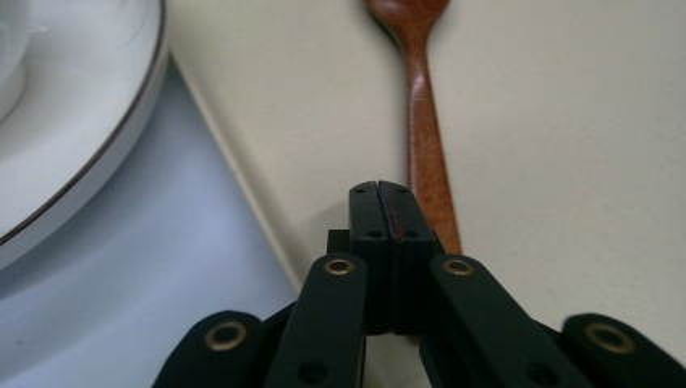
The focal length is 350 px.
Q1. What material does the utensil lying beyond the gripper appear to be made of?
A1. Polished wood

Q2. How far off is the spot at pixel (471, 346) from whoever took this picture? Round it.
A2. roughly 6 cm

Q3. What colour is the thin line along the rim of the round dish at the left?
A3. The thin line along the rim of the dish is dark brown.

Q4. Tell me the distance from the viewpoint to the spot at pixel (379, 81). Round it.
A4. roughly 21 cm

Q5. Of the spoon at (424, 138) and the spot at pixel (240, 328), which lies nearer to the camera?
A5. the spot at pixel (240, 328)

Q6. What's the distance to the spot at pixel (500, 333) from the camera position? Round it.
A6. roughly 6 cm

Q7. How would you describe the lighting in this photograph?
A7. The lighting is soft and rather subdued, with gentle shadows.

